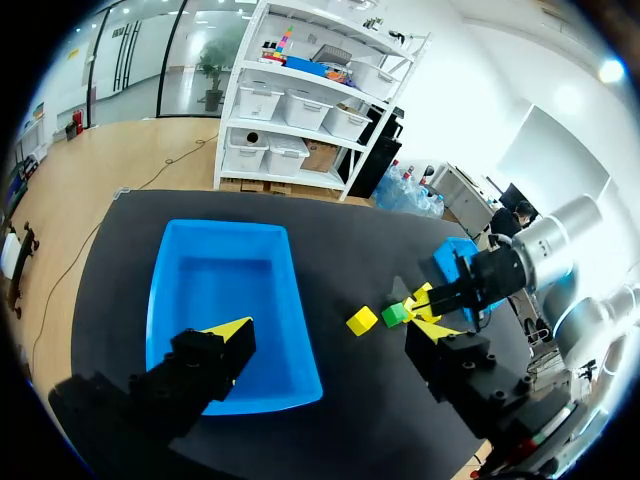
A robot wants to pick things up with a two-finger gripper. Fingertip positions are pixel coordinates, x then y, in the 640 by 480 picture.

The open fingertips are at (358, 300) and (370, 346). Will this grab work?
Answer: Yes

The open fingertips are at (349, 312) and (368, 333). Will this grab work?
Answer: Yes

